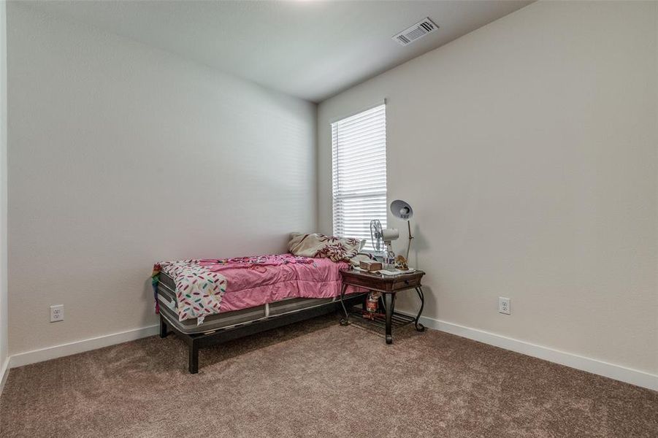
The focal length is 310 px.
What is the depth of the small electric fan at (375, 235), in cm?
302.5
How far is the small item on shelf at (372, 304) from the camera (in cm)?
303.3
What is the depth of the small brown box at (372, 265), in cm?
279.5
